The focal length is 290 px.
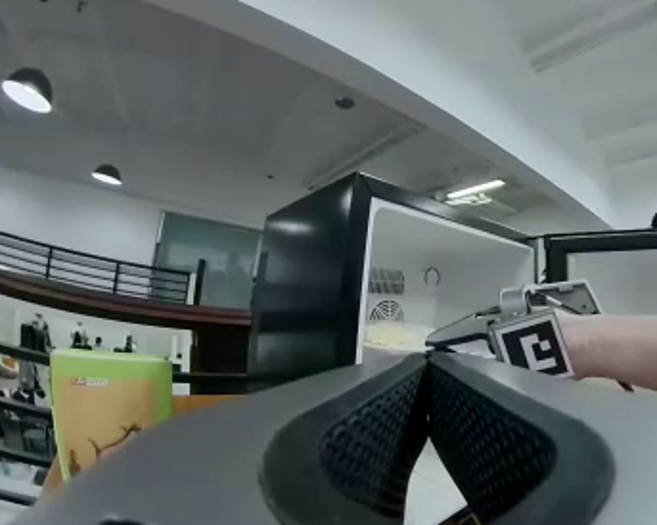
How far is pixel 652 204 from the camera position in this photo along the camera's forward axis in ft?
8.056

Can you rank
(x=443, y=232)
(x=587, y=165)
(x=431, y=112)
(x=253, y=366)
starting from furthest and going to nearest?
(x=587, y=165)
(x=431, y=112)
(x=253, y=366)
(x=443, y=232)

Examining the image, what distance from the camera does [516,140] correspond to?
183.6 centimetres

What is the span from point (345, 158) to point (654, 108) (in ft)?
14.847

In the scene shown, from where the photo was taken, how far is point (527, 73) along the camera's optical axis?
1997mm

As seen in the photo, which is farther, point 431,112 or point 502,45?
point 502,45

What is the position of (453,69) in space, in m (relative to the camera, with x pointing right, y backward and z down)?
(0.764, -1.528, -1.288)

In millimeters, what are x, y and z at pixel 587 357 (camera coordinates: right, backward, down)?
(198, -171, 89)

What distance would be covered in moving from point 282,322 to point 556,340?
0.324 meters

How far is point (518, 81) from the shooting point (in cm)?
191.8

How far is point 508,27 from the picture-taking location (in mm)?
1828

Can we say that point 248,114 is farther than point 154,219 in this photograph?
No

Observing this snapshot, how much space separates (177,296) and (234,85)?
4.036 m

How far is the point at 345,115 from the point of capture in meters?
3.177

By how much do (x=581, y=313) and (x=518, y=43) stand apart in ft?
10.590

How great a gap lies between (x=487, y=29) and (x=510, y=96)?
669 millimetres

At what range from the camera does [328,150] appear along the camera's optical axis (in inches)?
160.77

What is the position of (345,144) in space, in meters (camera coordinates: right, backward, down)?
(0.182, -3.848, -1.624)

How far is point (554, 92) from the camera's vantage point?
2.232 m

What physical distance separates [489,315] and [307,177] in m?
5.077

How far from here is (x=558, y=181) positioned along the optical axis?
217.6 cm

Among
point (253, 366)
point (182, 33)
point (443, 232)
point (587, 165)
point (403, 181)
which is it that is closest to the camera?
point (443, 232)

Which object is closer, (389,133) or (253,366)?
(253,366)
